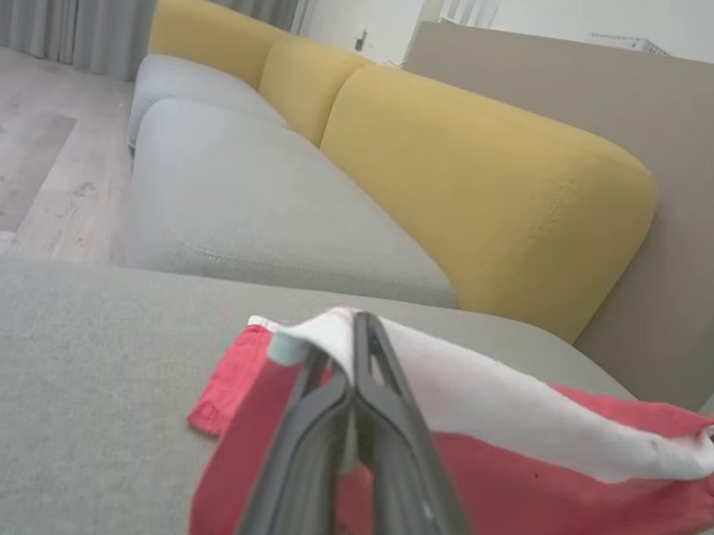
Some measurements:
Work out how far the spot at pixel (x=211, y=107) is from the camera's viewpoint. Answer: 1.5 m.
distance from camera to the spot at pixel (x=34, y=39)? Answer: 2.9 m.
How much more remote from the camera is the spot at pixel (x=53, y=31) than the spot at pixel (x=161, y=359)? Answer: 2.6 m.
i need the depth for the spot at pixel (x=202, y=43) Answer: 2.6 m.
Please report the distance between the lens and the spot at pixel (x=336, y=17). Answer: 2.7 m.
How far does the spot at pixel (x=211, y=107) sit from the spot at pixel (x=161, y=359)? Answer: 1.3 m.
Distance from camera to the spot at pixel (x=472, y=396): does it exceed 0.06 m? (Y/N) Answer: Y.
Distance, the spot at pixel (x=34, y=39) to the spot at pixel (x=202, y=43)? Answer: 1.3 m.
